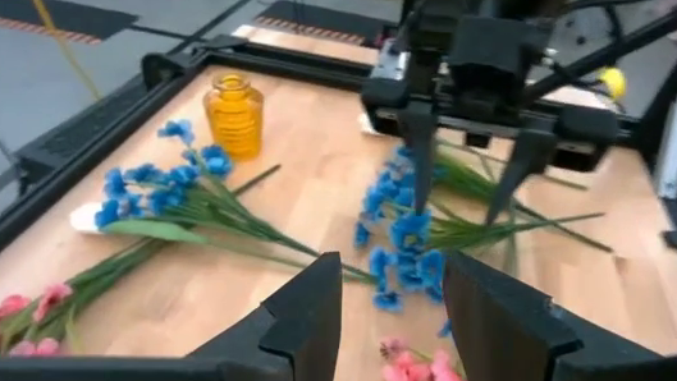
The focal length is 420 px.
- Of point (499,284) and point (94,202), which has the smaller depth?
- Point (499,284)
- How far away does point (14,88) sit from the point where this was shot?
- About 2.194m
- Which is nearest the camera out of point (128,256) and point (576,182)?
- Point (128,256)
